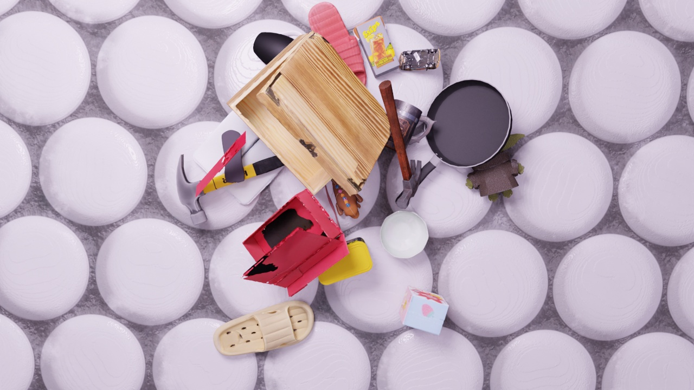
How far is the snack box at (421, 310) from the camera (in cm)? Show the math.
Edges: (402, 304), (445, 317)
True size: about 11.0 cm
Apparent size = sqrt((445 - 402)^2 + (317 - 304)^2) = 45 px
Focal length: about 500 px
Distance = focal length * true size / apparent size = 500 * 11.0 / 45 = 122.2 cm
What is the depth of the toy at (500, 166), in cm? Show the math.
Edges: (468, 188), (524, 136)
True size: about 18.3 cm
Apparent size = sqrt((524 - 468)^2 + (188 - 136)^2) = 76 px
Distance = focal length * true size / apparent size = 500 * 18.3 / 76 = 120.4 cm
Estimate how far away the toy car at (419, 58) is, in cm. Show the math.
Edges: (398, 60), (440, 57)
True size: about 9.9 cm
Apparent size = sqrt((440 - 398)^2 + (60 - 57)^2) = 42 px
Distance = focal length * true size / apparent size = 500 * 9.9 / 42 = 117.9 cm
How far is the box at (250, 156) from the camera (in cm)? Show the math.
Edges: (208, 134), (266, 186)
True size: about 18.9 cm
Apparent size = sqrt((266 - 208)^2 + (186 - 134)^2) = 78 px
Distance = focal length * true size / apparent size = 500 * 18.9 / 78 = 121.2 cm
